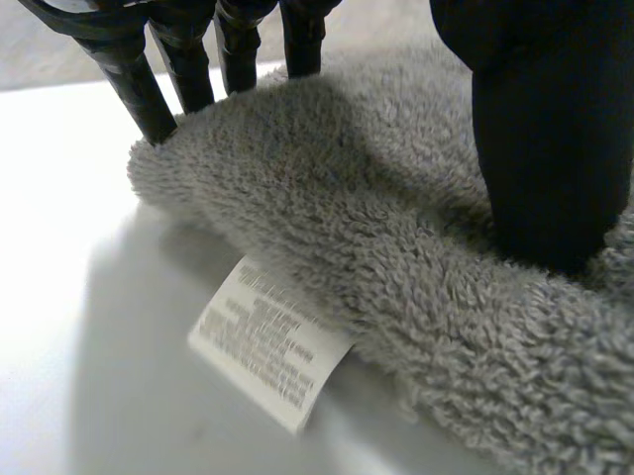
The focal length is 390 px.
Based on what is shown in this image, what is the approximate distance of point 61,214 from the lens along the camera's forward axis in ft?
1.062

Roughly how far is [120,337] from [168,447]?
0.269 ft

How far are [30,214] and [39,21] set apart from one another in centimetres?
33.0

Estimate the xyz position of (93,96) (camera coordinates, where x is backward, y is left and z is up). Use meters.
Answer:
(-0.498, 0.290, 0.187)

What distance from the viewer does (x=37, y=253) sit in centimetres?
29.1

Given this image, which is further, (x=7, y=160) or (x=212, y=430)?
(x=7, y=160)

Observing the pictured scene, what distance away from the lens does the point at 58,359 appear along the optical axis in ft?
0.769

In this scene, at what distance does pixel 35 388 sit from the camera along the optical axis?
22.1 cm

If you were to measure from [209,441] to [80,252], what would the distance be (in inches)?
7.16

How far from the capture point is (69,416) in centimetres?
21.1

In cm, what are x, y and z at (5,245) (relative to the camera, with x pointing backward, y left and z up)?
(-29.3, 23.8, -0.4)

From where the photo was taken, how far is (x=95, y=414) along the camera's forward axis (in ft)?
0.690

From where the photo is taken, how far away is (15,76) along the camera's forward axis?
504mm

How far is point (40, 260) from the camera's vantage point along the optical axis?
0.287 meters

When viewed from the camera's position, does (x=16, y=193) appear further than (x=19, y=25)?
No

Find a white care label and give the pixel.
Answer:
(272, 341)

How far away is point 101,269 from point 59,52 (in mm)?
401

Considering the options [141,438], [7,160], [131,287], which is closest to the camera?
[141,438]
